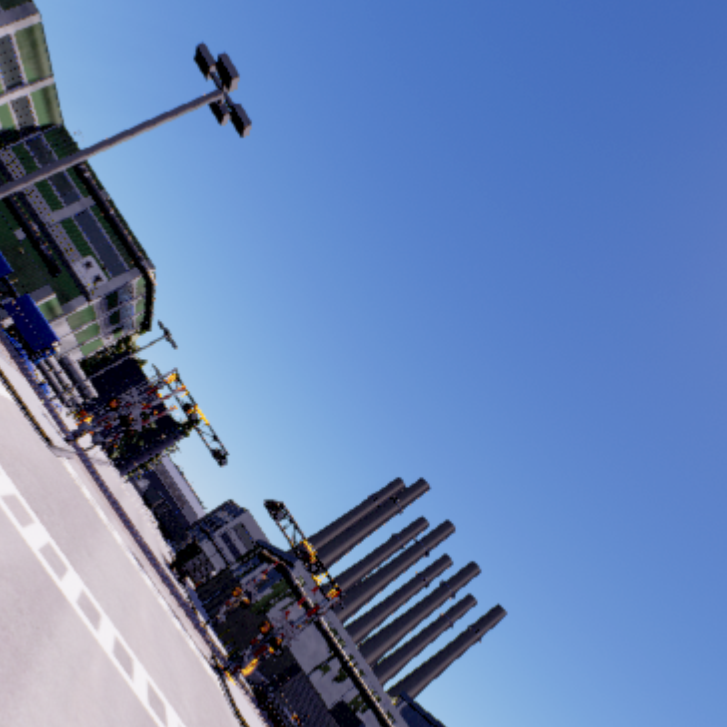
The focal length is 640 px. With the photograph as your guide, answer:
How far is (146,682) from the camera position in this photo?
1476cm

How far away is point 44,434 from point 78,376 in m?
49.4

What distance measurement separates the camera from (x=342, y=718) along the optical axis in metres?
58.7

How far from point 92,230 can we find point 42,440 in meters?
42.4

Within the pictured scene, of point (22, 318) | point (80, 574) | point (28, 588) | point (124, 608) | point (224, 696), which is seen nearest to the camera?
point (28, 588)

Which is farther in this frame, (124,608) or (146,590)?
(146,590)

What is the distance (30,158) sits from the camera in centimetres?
6401

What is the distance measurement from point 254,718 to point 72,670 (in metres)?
30.5

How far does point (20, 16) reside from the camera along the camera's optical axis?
5008 cm

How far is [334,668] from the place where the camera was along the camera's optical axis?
206 ft

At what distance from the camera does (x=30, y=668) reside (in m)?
8.18

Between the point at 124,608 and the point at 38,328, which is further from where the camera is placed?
the point at 38,328

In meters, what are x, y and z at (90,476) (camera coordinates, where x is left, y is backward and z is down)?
(17.27, -39.15, 7.30)

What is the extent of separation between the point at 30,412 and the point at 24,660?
22486 millimetres

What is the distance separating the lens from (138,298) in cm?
7314

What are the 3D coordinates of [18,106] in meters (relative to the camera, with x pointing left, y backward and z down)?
(30.79, -59.38, -22.26)

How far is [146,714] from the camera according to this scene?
1261 cm

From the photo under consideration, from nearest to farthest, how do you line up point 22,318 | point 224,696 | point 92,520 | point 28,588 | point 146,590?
point 28,588, point 92,520, point 146,590, point 224,696, point 22,318

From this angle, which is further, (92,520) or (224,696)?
(224,696)

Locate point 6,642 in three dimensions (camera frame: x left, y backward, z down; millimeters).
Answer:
(4794, -7997, 3753)

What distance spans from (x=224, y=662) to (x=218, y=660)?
2851 millimetres

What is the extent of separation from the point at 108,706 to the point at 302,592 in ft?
177

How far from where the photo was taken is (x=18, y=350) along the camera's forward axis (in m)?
46.2
